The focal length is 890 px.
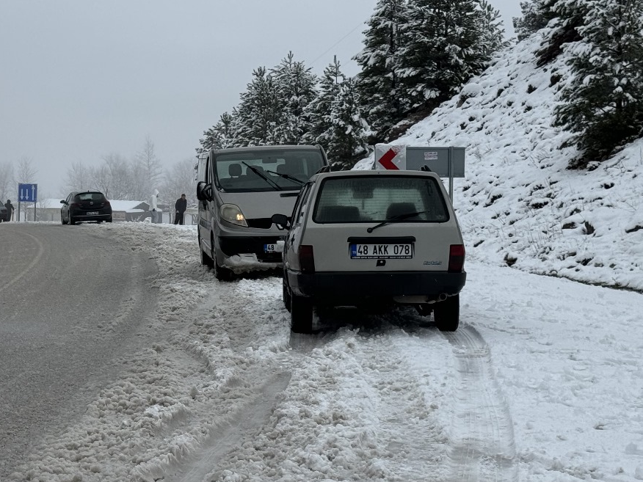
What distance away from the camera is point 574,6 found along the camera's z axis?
32178 millimetres

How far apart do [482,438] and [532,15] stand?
49513 mm

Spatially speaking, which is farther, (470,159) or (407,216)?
(470,159)

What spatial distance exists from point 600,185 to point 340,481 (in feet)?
54.6

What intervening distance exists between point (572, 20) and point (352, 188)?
25339mm

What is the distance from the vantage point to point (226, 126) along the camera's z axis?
221 ft

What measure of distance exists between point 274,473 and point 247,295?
7966 millimetres

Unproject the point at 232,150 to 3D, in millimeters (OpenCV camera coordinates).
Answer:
(-1528, -1547, 15218)

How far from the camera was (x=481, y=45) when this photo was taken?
39.8 meters

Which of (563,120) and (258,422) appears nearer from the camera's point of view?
(258,422)

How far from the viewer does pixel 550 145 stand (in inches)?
997

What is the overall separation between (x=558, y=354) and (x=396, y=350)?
1.39 metres

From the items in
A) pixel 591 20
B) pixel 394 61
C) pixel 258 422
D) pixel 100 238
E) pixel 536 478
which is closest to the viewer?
pixel 536 478

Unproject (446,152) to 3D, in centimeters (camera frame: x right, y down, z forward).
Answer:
(242, -172, 1803)

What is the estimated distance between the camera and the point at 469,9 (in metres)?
38.0

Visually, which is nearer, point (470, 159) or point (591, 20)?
point (591, 20)

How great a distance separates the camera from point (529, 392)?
21.5 ft

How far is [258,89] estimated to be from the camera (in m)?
57.1

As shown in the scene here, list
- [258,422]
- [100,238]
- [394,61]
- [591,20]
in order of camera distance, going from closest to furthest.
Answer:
[258,422], [591,20], [100,238], [394,61]

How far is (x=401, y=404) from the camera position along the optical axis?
6.21 metres

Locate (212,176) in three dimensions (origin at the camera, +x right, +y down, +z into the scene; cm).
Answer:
(-183, -108, 1489)

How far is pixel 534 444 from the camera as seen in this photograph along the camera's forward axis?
5183 mm

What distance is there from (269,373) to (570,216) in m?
13.0
